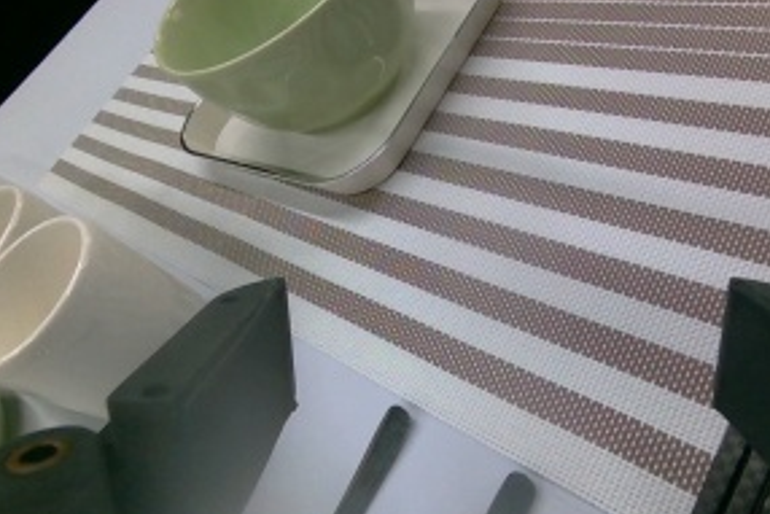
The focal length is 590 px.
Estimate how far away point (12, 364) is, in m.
0.186
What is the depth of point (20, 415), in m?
0.280
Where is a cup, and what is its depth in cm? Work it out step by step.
Location: (74, 308)
Opposite edges: (25, 391), (123, 243)
Span in pixels = √((123 − 25)² + (391 − 243)²) = 178 px
Real span ≈ 5.9 cm
Depth = focal length × real span ÷ span in pixels = 590 × 5.9 ÷ 178 = 19.6 cm
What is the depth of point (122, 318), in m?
0.204
